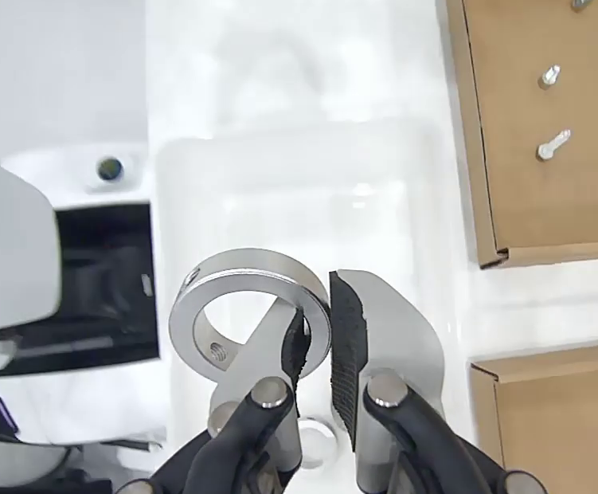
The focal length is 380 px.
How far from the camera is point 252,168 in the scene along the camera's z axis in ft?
1.238

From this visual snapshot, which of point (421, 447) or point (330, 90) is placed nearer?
point (421, 447)

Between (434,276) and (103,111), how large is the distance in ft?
3.895

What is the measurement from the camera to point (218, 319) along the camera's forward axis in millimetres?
356

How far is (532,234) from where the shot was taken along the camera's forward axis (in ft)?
1.050

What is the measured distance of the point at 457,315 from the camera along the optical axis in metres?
0.322

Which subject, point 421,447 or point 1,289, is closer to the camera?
point 421,447

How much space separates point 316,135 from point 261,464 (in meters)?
0.330

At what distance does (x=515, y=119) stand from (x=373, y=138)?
133mm

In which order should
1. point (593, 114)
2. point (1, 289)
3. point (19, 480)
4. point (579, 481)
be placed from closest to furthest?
point (579, 481)
point (593, 114)
point (1, 289)
point (19, 480)

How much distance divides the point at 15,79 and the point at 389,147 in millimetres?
1398

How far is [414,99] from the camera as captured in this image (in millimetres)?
361

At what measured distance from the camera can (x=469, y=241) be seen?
13.04 inches

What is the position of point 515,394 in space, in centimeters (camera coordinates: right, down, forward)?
(18.5, 12.8, 29.7)

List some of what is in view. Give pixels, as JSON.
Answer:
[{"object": "silver ring collar", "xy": [241, 310]}]

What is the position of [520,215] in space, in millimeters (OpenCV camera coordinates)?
(195, -29, 325)

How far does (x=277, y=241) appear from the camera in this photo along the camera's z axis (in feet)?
1.186

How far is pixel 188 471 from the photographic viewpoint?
77mm
